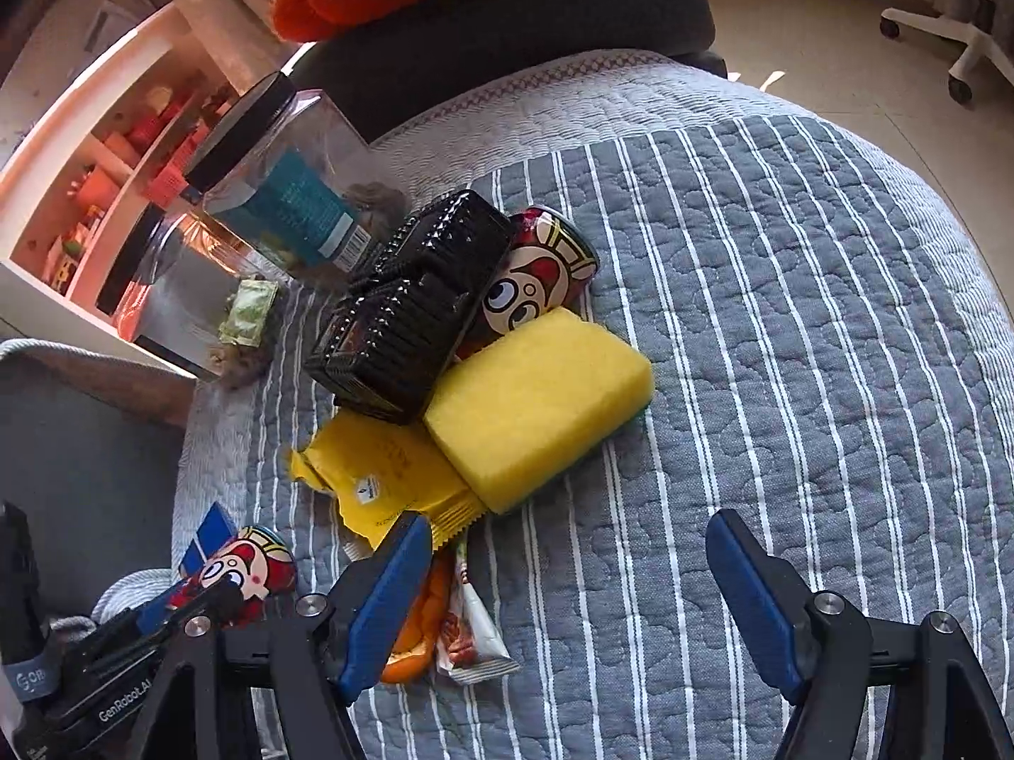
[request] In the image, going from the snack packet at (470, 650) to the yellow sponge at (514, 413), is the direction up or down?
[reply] up
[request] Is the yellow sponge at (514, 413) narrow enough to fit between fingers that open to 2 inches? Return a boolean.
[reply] false
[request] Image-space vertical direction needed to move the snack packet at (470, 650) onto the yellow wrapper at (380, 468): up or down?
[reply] up
